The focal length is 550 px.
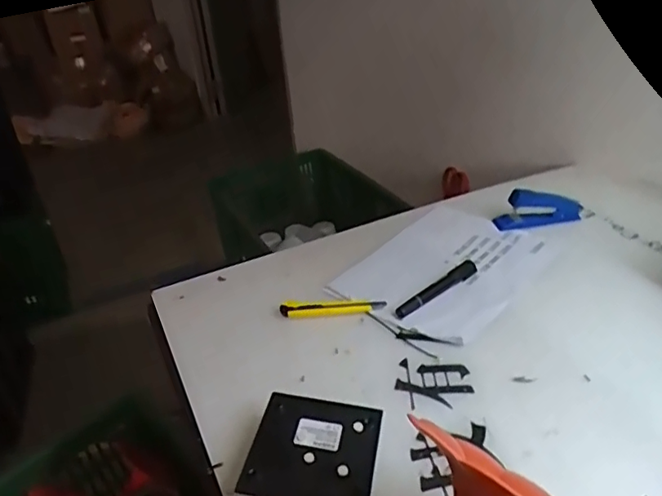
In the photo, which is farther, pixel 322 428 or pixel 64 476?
pixel 64 476

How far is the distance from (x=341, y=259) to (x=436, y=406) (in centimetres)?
29.8

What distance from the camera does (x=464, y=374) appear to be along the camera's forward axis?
58.0 centimetres

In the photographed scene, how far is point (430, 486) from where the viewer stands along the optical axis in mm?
474

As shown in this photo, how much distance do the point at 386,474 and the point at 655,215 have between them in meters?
0.658

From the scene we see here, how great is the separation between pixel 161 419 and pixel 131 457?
0.078 m

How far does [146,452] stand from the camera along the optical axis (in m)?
0.956

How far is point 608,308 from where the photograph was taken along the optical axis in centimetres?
66.5

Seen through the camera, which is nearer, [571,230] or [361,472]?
[361,472]

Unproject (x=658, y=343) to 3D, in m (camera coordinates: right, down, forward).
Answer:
(0.361, 0.106, 0.603)

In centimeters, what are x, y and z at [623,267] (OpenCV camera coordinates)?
(39.4, 2.7, 73.7)

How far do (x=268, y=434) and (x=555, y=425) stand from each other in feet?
0.881

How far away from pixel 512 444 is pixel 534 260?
327 millimetres

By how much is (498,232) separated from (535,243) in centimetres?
5.5

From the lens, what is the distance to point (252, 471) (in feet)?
1.496

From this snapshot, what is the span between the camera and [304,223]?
7.204 feet

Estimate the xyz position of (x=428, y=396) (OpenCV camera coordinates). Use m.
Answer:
(0.101, 0.153, 0.565)

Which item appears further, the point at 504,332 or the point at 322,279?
the point at 322,279

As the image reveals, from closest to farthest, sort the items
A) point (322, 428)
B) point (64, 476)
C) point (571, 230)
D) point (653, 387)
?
1. point (322, 428)
2. point (653, 387)
3. point (571, 230)
4. point (64, 476)

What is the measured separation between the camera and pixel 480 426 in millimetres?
523

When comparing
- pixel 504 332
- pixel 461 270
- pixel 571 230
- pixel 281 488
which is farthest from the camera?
pixel 571 230

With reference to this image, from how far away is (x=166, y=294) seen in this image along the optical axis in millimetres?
745

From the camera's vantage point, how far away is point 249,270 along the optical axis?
2.569ft
